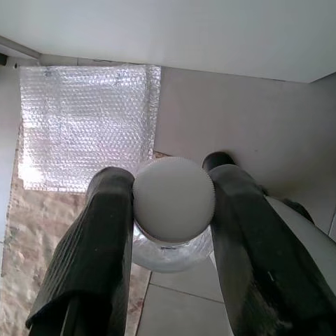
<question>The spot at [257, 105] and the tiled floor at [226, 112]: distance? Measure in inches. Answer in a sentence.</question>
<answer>The straight-line distance between the spot at [257, 105] and the tiled floor at [226, 112] is 2.4 inches.</answer>
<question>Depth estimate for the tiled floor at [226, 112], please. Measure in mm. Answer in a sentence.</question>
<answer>From the viewpoint of this photo, the tiled floor at [226, 112] is 596 millimetres away.</answer>
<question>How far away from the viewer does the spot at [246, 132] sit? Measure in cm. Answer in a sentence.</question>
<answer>The camera is separated from the spot at [246, 132] by 59.7 centimetres.</answer>
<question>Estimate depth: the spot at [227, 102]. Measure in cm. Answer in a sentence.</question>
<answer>The spot at [227, 102] has a depth from the camera of 59.2 centimetres.</answer>
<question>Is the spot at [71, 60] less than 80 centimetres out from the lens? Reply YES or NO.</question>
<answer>YES</answer>
